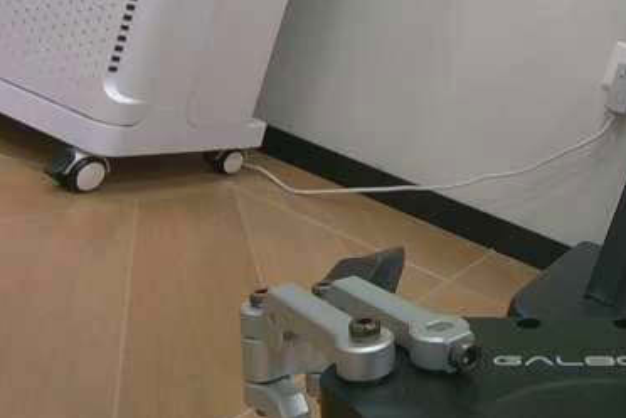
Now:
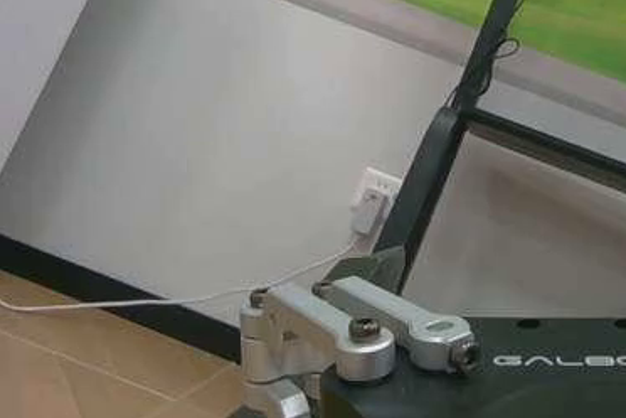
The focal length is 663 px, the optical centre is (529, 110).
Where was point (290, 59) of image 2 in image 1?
out of view
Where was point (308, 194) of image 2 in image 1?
[555, 75]
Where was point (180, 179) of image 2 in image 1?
[425, 66]
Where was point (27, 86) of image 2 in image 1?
out of view
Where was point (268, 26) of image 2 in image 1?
out of view
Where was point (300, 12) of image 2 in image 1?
out of view
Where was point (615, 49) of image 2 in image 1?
out of view
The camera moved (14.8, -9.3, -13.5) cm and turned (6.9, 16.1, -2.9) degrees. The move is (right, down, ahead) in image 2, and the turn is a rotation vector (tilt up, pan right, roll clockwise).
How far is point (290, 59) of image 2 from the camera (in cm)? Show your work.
Same point in image 1: out of view, so can't triangulate
Depth by eye ≈ 135.1 cm
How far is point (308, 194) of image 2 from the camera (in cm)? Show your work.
Same point in image 1: (555, 75)
Lens distortion: small
Corrected for the turn = (555, 75) rotated by (-6.9, -16.1, 2.9) degrees = (365, 152)
Disparity in x = 365 − 308 = 57 px
Pixels from centre = 365 − 529 = -164 px
Depth = (focal length × move right − pixels from centre × move ahead) ÷ disparity = (663 × 14.8 − (-164) × (-13.5)) ÷ 57 = (9812.4 − 2214) ÷ 57 = 7598.4 ÷ 57 = 133.3 cm
